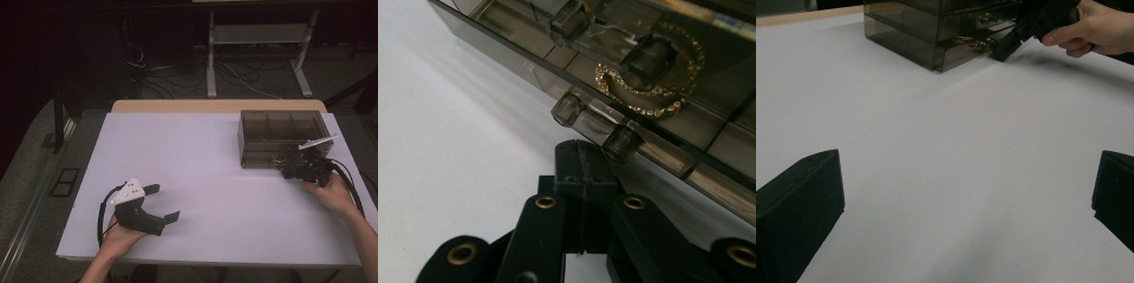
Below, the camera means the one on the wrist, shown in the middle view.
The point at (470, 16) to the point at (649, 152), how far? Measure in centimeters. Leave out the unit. 13.1
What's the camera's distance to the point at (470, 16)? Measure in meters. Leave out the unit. 0.150
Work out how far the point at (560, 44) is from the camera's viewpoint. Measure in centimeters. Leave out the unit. 7.4
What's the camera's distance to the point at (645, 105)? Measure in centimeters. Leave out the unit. 9.4
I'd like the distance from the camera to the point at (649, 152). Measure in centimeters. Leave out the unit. 9.2
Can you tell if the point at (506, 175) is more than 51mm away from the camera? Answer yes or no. Yes.
